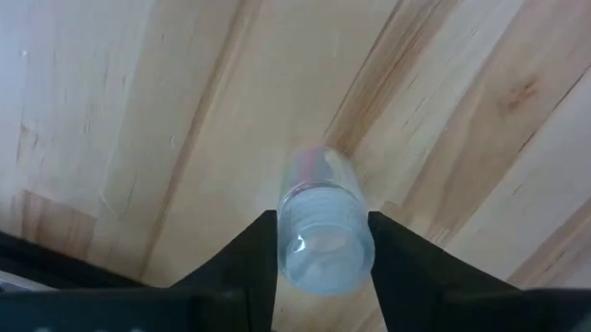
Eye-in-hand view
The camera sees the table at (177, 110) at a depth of 13.9 centimetres.
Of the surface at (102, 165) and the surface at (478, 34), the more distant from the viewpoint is the surface at (102, 165).
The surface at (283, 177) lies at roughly 15.0 centimetres from the camera.
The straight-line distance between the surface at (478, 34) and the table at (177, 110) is 13.0 centimetres.
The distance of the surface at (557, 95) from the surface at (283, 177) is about 12.5 centimetres.
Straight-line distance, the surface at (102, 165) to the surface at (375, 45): 13.7 centimetres.
